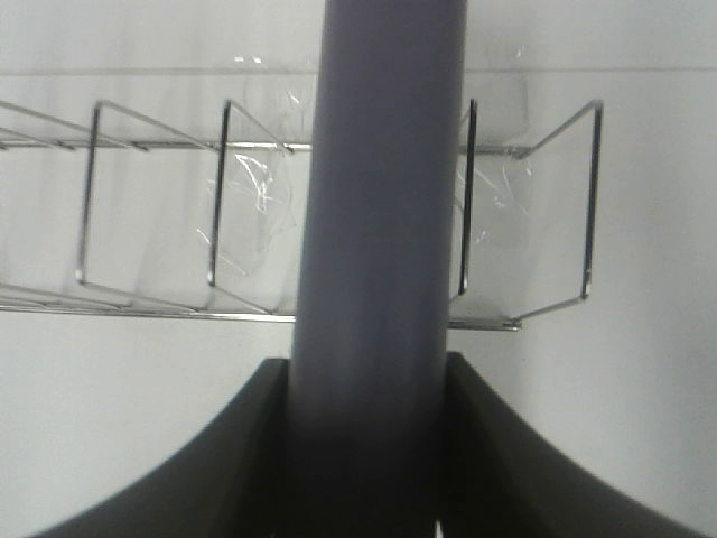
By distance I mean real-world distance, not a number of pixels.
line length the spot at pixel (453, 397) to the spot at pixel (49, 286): 24cm
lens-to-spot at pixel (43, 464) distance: 27cm
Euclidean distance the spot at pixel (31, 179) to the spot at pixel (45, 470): 14cm
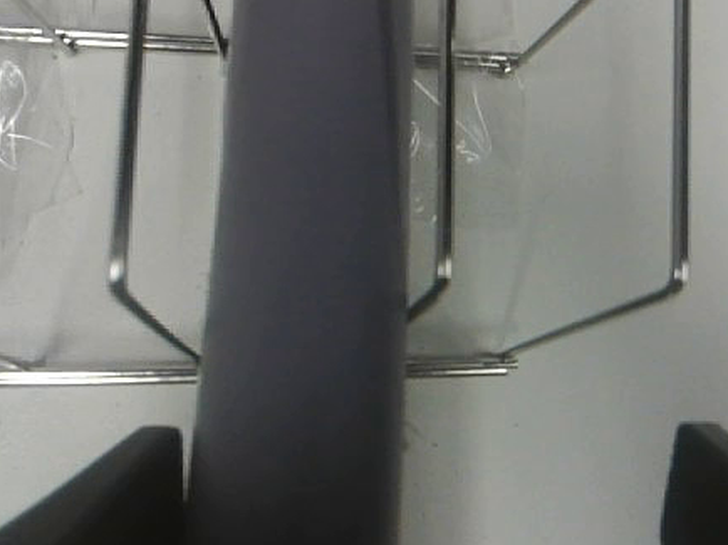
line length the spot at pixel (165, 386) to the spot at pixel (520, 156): 11cm
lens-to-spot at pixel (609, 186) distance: 22cm
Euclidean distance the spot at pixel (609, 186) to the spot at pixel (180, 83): 11cm
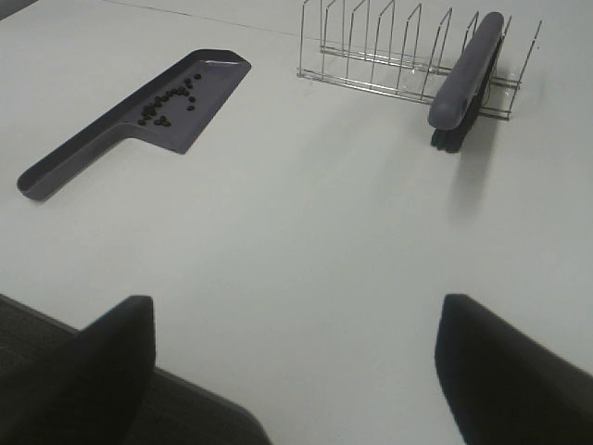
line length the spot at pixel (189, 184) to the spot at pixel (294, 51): 32cm
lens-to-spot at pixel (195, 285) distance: 44cm
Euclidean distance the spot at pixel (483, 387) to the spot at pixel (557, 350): 35cm
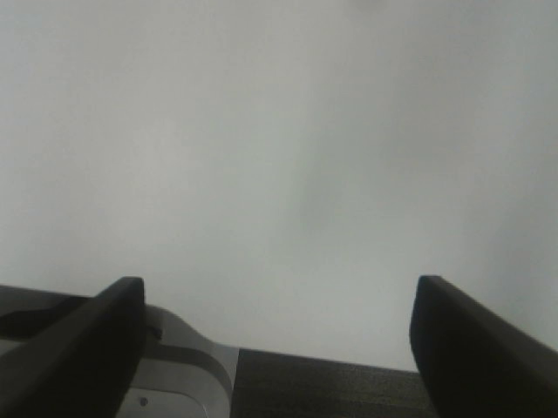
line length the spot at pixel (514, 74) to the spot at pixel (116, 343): 32cm
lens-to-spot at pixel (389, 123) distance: 32cm
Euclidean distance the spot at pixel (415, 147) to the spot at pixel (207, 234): 17cm
